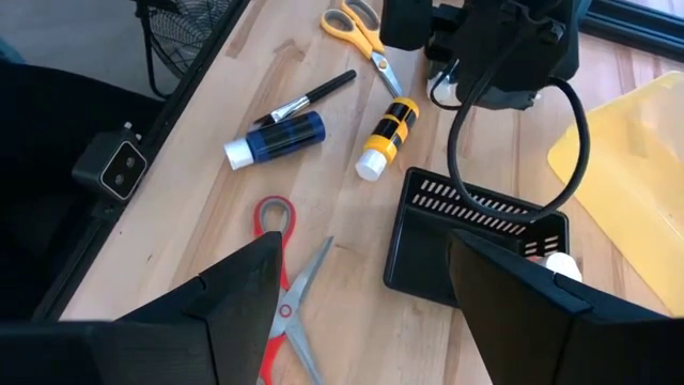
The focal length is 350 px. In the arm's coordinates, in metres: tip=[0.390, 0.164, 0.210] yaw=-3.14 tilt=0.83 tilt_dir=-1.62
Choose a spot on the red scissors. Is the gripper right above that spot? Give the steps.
Red scissors: at (285, 326)
Going straight down, the gripper lands at: (335, 325)
Gap right in the picture ~ -0.043 m
Gap up in the picture ~ -0.002 m
Picture right, in the arm's axes = (cos(yaw), sin(yaw)) = (cos(-3.14), sin(-3.14)) = (-1.000, -0.002)
Picture up, in the arm's axes = (-sin(yaw), cos(yaw)) = (0.002, -1.000)
Move = gap right * picture right + gap up * picture up = -0.043 * (-1.000, -0.002) + (-0.002) * (0.002, -1.000) = (0.043, 0.002) m
Target = tip + move = (0.390, 0.164) + (0.043, 0.002) = (0.433, 0.166) m
Distance to move = sqrt(0.043**2 + 0.002**2) = 0.043 m
Lined up (within 0.02 m)? 0.043 >= 0.02, so no
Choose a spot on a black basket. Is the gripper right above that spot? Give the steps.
Black basket: at (433, 212)
Going straight down, the gripper lands at: (335, 325)
Gap right in the picture ~ 0.096 m
Gap up in the picture ~ 0.109 m
Picture right, in the arm's axes = (cos(yaw), sin(yaw)) = (cos(-3.14), sin(-3.14)) = (-1.000, -0.002)
Picture up, in the arm's axes = (-sin(yaw), cos(yaw)) = (0.002, -1.000)
Move = gap right * picture right + gap up * picture up = 0.096 * (-1.000, -0.002) + 0.109 * (0.002, -1.000) = (-0.096, -0.109) m
Target = tip + move = (0.390, 0.164) + (-0.096, -0.109) = (0.294, 0.055) m
Distance to move = sqrt((-0.096)**2 + (-0.109)**2) = 0.145 m
Lined up (within 0.02 m)? 0.145 >= 0.02, so no
